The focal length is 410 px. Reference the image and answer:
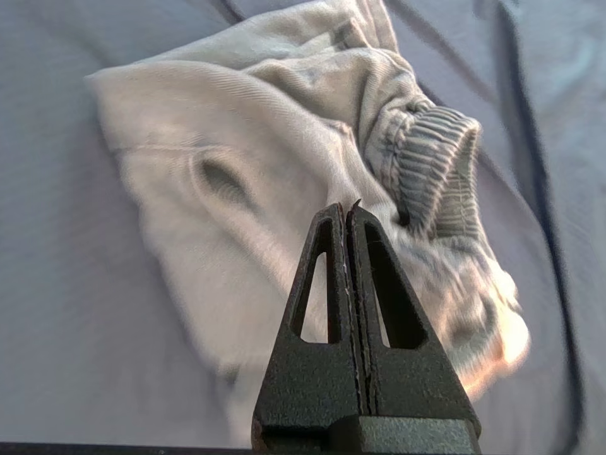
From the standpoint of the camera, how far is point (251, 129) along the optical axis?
0.229m

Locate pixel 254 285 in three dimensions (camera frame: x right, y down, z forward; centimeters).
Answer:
(-2.9, 3.5, 24.6)

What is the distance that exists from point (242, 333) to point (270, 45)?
179mm

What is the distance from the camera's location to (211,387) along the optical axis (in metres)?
0.268

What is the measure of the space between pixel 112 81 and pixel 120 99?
1.0 cm

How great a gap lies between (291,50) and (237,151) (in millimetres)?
78

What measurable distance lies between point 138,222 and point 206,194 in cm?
5.7

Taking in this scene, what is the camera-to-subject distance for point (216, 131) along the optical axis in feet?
0.765

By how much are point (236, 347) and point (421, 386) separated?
0.193 metres

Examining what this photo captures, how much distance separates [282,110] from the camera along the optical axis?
217mm

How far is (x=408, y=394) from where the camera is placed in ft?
0.235

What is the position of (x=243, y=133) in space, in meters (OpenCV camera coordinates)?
(-0.033, -0.053, 0.231)

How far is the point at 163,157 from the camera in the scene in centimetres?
23.9

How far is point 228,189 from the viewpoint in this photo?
0.788 ft

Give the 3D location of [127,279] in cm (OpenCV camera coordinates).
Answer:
(-10.9, 3.2, 25.6)

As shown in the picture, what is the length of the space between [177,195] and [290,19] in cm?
13.4

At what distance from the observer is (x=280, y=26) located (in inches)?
10.37

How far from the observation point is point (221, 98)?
0.226 metres
